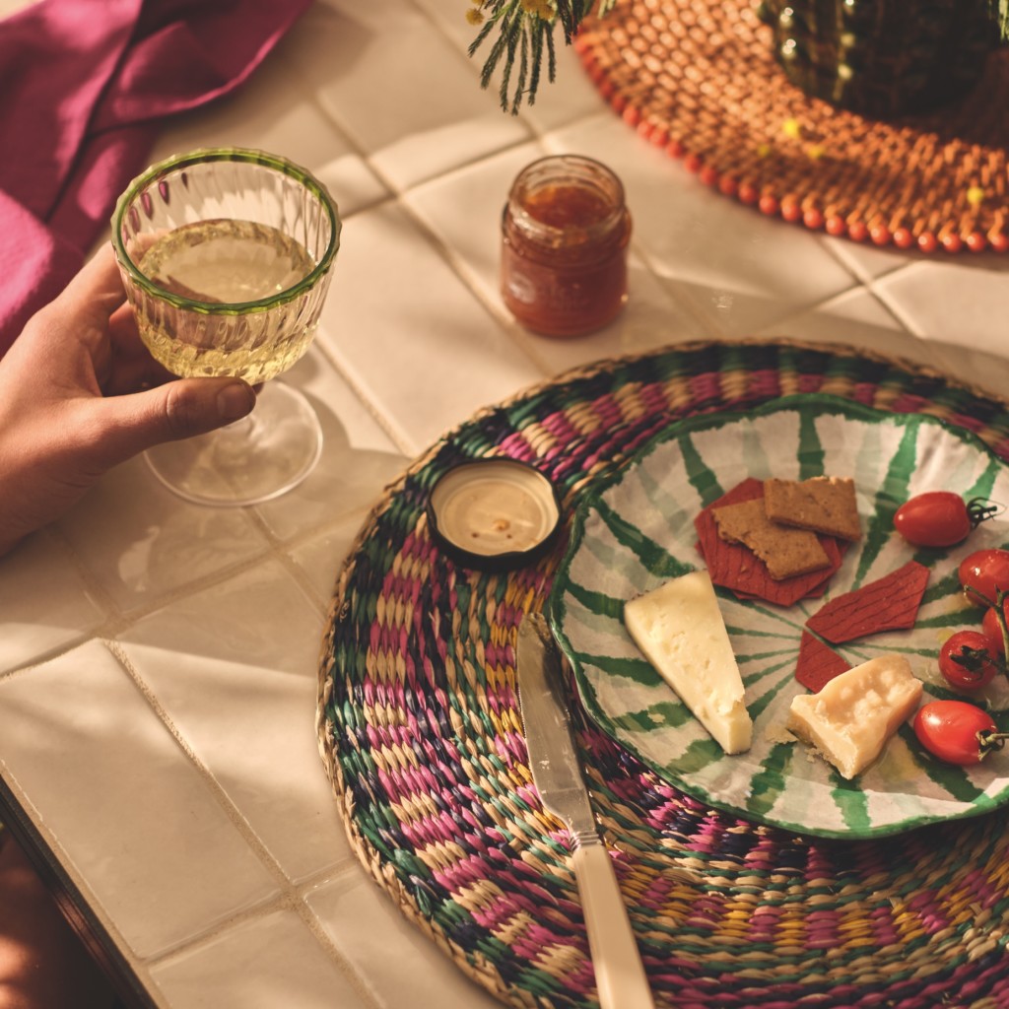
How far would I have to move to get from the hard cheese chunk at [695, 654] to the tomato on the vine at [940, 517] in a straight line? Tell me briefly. Roughly 0.106 meters.
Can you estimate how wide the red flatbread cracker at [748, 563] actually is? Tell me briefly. About 0.052 meters, judging by the image.
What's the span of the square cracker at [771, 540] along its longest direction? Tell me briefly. Best guess, 0.046 meters.
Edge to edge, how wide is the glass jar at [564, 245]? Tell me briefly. 0.050 meters, roughly.
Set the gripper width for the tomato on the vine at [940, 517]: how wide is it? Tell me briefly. It measures about 0.020 meters.
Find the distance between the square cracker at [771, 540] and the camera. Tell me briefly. That's 0.802 meters.
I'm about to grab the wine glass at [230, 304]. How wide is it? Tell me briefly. Best guess: 0.071 meters.
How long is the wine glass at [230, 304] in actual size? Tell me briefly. I'd say 0.133 meters.
